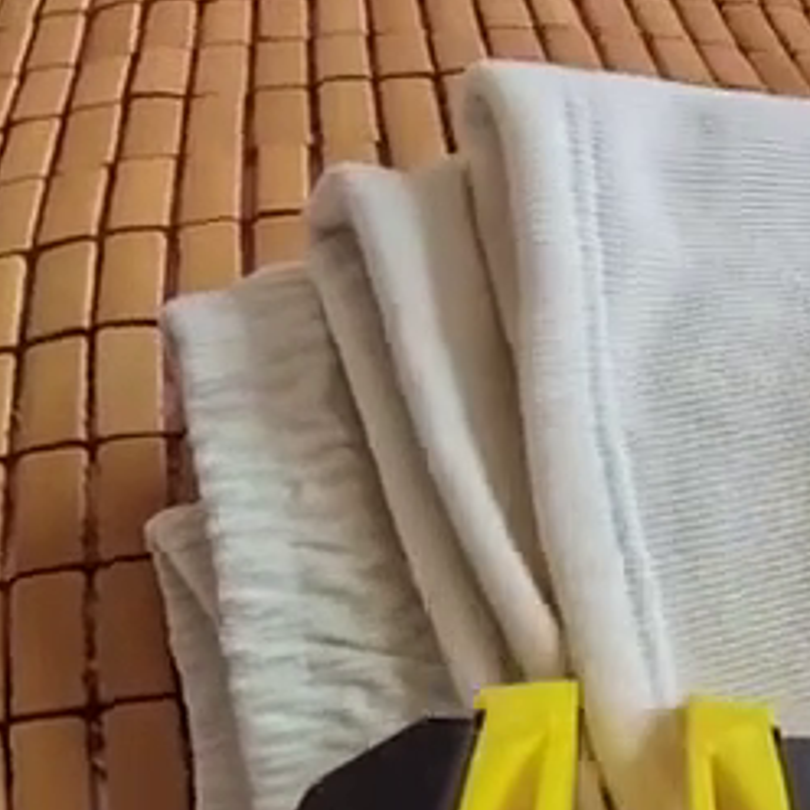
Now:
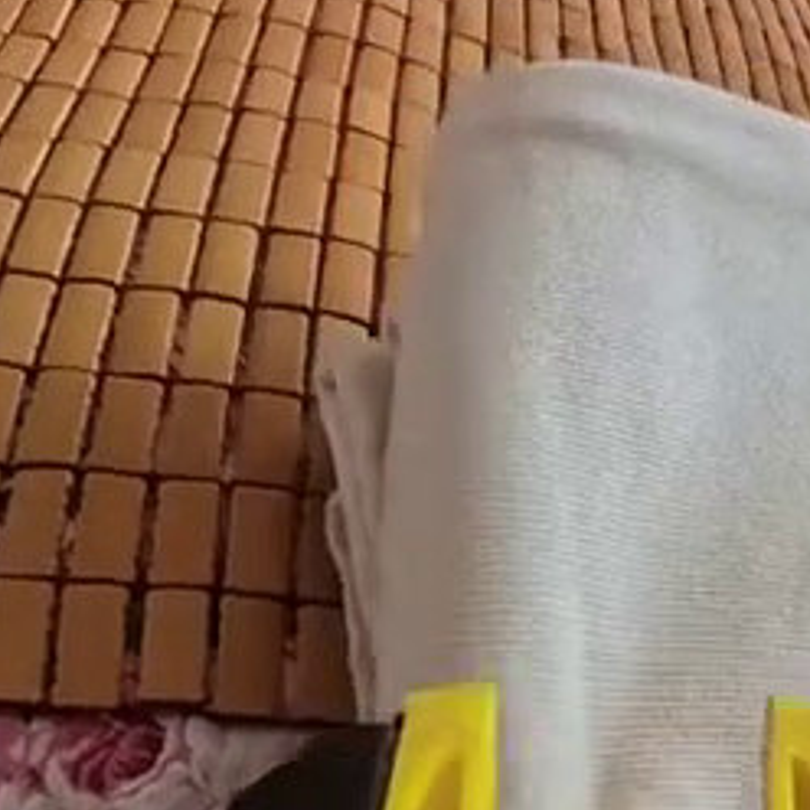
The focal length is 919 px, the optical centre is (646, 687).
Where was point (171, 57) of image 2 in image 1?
out of view
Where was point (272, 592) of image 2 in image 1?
[72, 704]
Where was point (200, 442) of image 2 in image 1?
out of view
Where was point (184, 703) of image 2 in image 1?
out of view
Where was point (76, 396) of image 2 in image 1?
out of view
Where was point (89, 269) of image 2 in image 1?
out of view
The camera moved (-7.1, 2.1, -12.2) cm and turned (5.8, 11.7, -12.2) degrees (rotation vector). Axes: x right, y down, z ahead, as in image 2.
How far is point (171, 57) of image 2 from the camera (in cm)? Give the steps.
In image 1: out of view, so can't triangulate
Estimated depth ≈ 37.8 cm
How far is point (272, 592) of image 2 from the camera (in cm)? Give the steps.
In image 1: (72, 704)
Lens distortion: too large to triangulate
Estimated depth ≈ 31.8 cm
